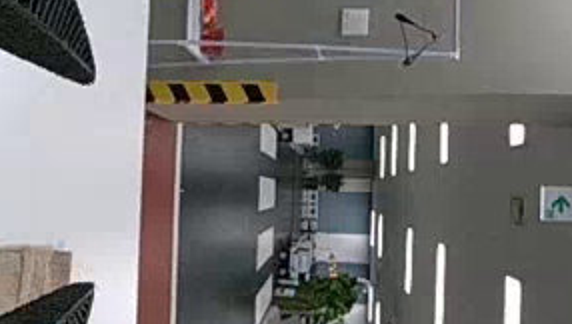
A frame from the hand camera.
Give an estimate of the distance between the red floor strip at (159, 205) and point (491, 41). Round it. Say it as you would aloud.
Two hundred six centimetres
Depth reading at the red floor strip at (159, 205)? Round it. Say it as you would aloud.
Two hundred seventy-five centimetres
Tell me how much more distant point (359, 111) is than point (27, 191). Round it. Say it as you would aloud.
Two hundred seven centimetres
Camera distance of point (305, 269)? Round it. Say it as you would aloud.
Nine hundred sixty-five centimetres
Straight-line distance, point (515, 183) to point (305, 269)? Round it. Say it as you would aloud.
Six hundred thirty-one centimetres
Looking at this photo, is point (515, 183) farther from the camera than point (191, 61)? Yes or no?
Yes
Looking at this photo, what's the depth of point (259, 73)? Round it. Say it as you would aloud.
Two hundred twelve centimetres
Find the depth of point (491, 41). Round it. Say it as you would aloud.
Two hundred two centimetres
